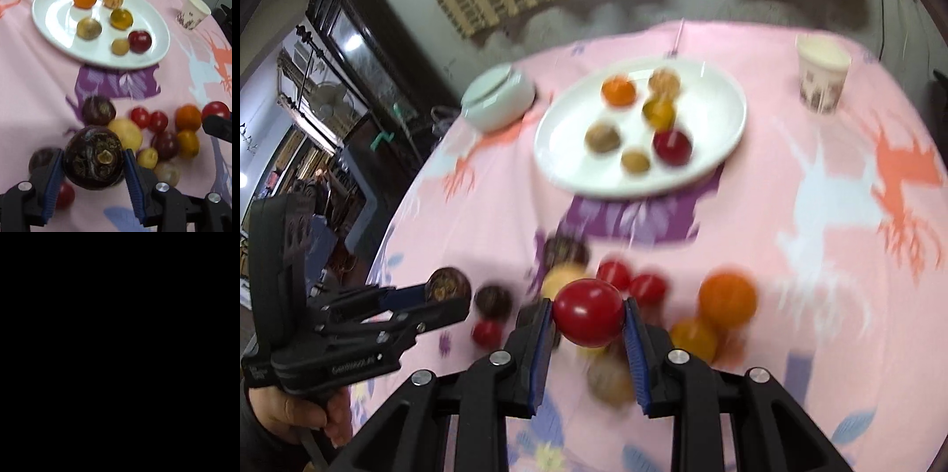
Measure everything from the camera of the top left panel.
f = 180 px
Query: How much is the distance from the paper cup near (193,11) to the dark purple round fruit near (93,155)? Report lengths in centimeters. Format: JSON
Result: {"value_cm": 40.8}
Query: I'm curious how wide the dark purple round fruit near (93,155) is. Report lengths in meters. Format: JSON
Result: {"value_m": 0.038}
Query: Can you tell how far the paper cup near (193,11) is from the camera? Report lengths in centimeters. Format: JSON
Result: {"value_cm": 32.4}
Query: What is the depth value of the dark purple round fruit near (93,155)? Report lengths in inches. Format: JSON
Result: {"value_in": 4.2}
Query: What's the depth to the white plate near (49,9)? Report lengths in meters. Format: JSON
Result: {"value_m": 0.283}
